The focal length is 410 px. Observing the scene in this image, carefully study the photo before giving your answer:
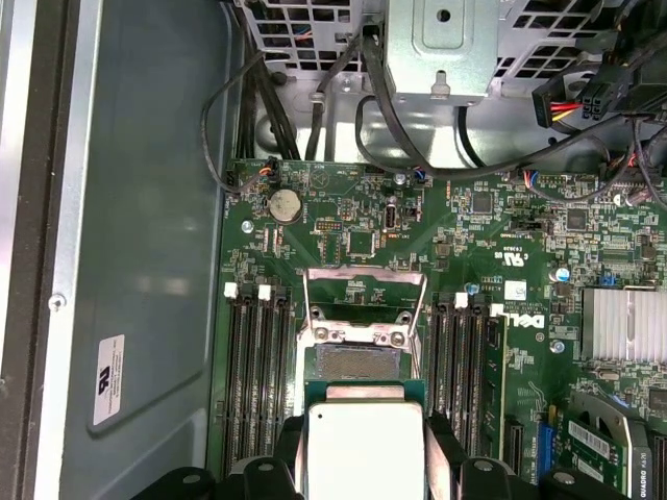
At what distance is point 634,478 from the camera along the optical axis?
17.7cm

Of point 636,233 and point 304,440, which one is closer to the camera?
point 304,440

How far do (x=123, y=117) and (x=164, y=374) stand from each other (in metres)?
0.12

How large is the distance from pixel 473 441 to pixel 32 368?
23.0cm

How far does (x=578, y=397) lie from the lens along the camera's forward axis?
21.9 cm

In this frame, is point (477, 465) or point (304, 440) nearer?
point (477, 465)

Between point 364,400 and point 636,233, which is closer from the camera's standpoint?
point 364,400

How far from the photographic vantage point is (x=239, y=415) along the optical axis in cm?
25.4

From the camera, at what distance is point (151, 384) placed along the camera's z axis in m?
0.18

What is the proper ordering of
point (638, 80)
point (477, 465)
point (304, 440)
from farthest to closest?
1. point (638, 80)
2. point (304, 440)
3. point (477, 465)

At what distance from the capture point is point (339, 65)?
0.837ft

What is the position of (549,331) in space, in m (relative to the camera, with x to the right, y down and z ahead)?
(0.133, 0.046, 0.251)

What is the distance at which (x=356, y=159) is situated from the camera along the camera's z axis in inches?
10.87

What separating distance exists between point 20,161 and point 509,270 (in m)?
0.24

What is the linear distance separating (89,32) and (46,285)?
7.3 centimetres

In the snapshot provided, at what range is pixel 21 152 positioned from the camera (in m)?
0.12

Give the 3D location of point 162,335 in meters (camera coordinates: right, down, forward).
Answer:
(-0.080, 0.037, 0.193)

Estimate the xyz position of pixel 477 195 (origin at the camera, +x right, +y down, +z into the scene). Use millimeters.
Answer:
(91, -38, 257)

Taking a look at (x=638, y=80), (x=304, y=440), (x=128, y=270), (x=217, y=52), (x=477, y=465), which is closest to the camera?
(x=477, y=465)

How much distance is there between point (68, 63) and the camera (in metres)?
0.12

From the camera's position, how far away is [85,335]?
13.7 cm

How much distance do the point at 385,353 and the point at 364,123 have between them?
15.1 centimetres

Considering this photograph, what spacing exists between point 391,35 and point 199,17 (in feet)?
0.35
